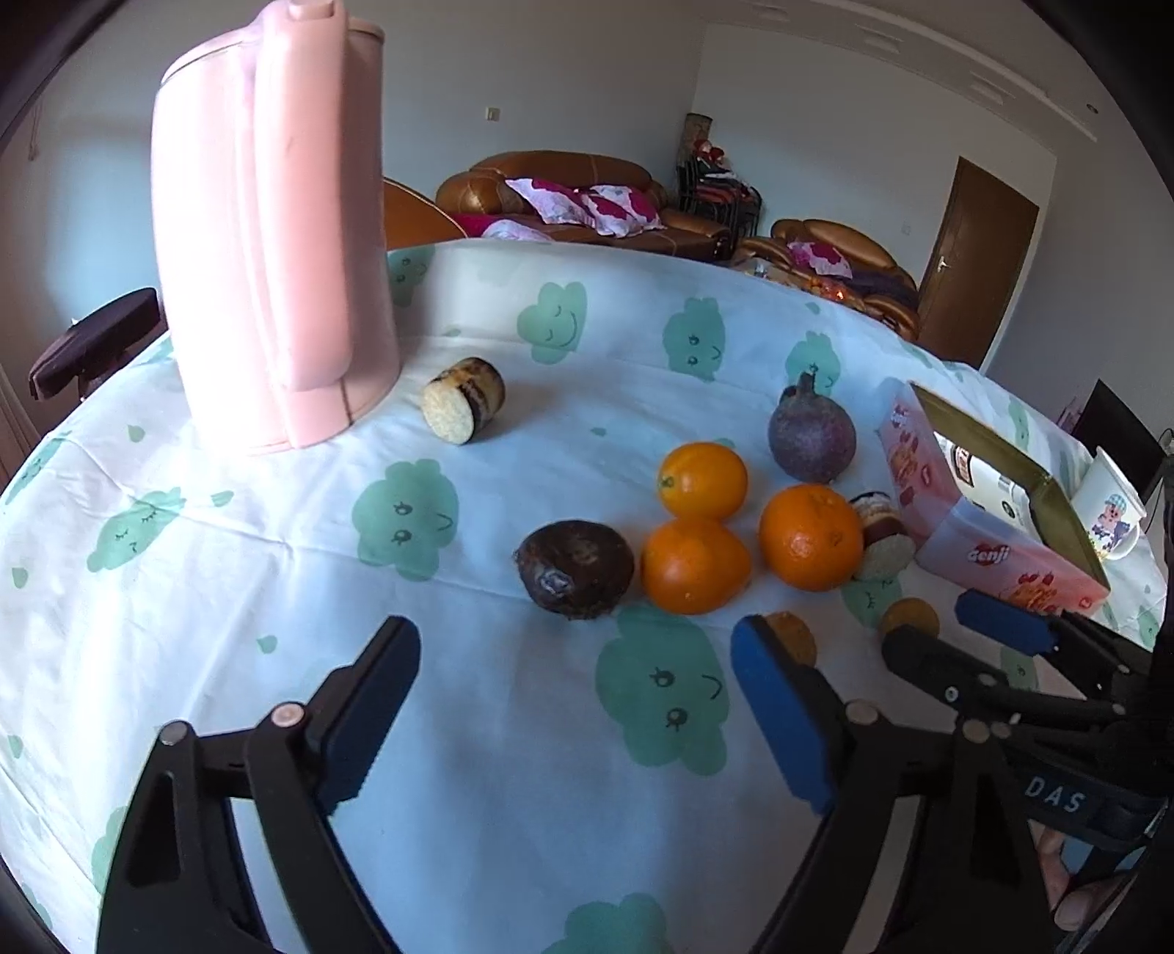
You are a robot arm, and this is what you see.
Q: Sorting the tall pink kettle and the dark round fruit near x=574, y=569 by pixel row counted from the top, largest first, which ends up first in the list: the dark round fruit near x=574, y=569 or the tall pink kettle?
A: The dark round fruit.
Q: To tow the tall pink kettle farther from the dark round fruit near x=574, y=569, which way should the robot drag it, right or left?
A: Left.
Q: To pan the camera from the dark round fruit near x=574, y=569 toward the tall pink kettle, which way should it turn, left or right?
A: Left.
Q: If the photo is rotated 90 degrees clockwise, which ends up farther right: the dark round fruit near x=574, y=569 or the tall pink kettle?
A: The tall pink kettle.
